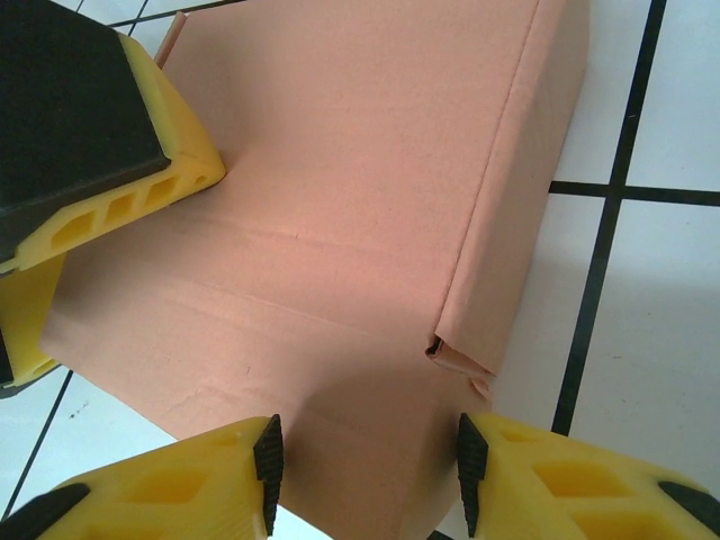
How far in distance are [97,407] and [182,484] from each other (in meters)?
0.142

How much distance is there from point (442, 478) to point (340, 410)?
27mm

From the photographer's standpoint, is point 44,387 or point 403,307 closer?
point 403,307

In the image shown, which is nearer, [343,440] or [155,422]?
[343,440]

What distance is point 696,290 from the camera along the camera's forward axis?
4.07 inches

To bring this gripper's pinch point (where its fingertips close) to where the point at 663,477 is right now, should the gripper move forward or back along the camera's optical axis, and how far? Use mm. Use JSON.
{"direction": "back", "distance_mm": 30}

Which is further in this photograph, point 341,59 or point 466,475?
point 341,59

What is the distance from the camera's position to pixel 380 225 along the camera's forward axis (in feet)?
0.337

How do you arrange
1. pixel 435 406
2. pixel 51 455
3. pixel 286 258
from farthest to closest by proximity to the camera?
pixel 51 455 → pixel 286 258 → pixel 435 406

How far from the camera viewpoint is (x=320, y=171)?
0.117m

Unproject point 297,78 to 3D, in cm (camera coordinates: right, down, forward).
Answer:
(-1.8, -5.8, 13.0)

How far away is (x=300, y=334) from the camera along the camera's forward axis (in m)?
0.105

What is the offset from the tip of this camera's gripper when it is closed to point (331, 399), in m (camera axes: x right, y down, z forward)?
(-0.008, -0.007, 0.004)

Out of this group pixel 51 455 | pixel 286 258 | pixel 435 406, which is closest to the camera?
pixel 435 406

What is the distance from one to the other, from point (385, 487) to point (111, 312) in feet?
0.364

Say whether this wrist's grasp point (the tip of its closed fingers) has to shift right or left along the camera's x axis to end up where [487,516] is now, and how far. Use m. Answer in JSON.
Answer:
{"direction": "right", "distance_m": 0.019}

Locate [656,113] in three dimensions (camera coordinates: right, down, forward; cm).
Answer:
(8.1, -4.4, 12.1)

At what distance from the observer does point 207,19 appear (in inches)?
6.52

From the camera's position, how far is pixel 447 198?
0.316ft

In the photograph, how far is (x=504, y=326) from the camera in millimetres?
114

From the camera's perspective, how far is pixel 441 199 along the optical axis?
9.7 cm

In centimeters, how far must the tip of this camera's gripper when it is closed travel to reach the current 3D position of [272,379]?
2.8

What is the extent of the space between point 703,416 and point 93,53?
0.507 feet

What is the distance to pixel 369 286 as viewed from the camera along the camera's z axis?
3.93 inches

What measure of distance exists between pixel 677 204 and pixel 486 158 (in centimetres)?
5.6

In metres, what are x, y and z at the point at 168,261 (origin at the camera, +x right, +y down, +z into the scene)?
(-0.060, -0.004, 0.139)

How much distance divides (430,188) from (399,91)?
0.097 ft
